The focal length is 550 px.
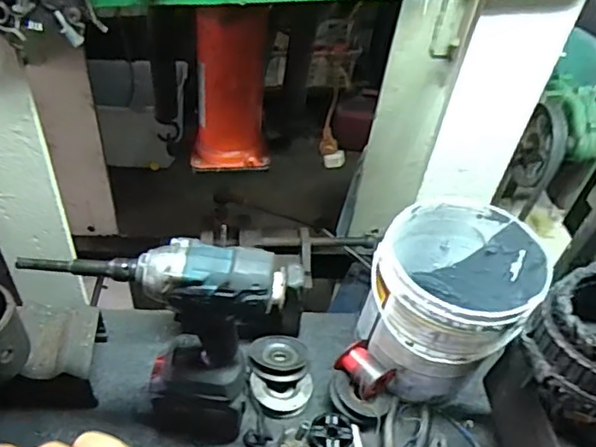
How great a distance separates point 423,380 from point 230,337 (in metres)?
0.27

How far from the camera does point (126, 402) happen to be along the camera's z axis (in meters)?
0.69

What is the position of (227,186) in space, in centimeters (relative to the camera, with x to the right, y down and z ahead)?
(-19.3, -9.0, 145.3)

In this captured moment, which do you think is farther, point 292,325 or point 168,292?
point 292,325

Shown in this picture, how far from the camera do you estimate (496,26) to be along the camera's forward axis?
0.72 m

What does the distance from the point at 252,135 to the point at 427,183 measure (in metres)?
0.27

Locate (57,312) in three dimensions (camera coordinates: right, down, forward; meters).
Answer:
(-0.330, 0.120, 0.692)

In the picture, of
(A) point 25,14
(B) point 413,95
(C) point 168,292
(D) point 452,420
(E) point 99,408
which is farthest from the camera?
(B) point 413,95

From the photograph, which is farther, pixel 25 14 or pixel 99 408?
pixel 99 408

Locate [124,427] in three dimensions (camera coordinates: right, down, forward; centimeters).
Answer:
(-22.4, 26.4, 65.0)

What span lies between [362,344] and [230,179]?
2.708 feet

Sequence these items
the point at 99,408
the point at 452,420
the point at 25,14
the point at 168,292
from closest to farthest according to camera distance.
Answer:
1. the point at 168,292
2. the point at 25,14
3. the point at 99,408
4. the point at 452,420

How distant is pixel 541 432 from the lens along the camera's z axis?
57.8 cm

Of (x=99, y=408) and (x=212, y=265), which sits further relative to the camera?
(x=99, y=408)

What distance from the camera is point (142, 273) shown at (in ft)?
1.63

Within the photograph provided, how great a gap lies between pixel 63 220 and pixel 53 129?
26.9 centimetres

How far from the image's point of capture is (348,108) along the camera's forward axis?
2.60 meters

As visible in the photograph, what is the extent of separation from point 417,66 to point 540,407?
64.5cm

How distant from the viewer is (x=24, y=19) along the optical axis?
59.8 cm

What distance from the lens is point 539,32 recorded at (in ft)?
2.37

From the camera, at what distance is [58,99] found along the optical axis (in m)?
0.98

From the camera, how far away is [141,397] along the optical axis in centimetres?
69.8

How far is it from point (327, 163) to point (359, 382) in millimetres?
620
